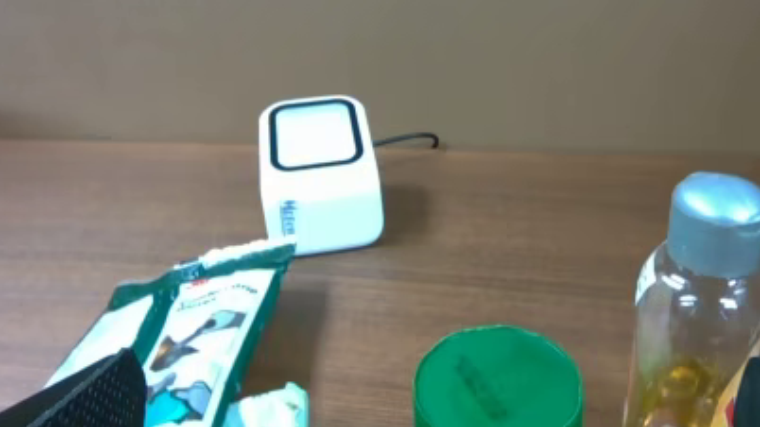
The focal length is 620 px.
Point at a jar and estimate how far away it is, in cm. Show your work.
Position in the image: (494, 409)
Edge pixels: (413, 413), (583, 413)
Apparent size = 583 - 413 = 170 px
Actual size ≈ 6.1 cm
Distance = focal length × actual size / apparent size = 620 × 6.1 / 170 = 22.2 cm
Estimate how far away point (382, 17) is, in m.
0.594
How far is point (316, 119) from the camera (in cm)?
50.6
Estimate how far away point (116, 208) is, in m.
0.550
